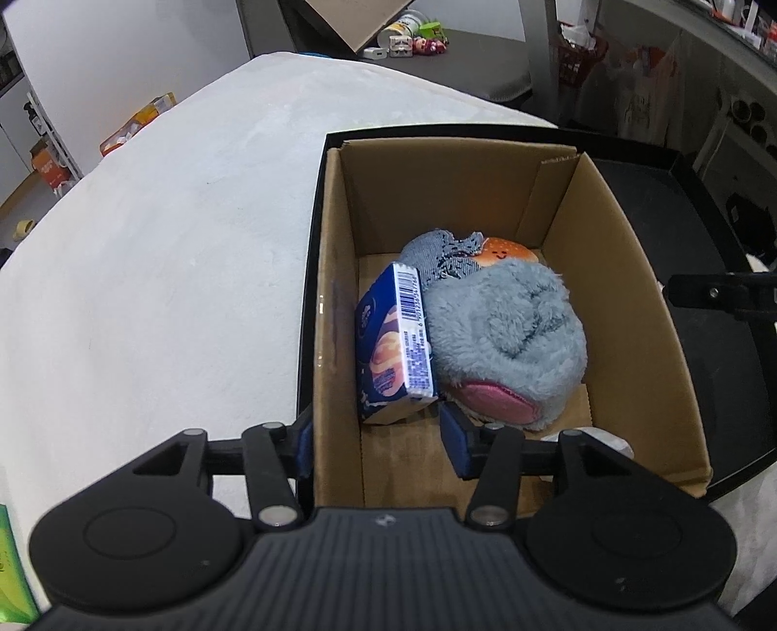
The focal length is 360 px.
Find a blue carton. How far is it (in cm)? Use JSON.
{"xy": [395, 384], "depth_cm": 15.3}
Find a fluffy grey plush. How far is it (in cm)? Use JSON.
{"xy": [505, 325], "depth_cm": 15.3}
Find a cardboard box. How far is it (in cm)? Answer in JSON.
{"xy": [546, 198], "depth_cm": 20.8}
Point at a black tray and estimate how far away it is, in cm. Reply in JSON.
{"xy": [684, 233], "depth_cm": 26.3}
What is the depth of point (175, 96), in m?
1.048
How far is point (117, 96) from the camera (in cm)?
85.3
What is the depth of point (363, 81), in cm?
41.3
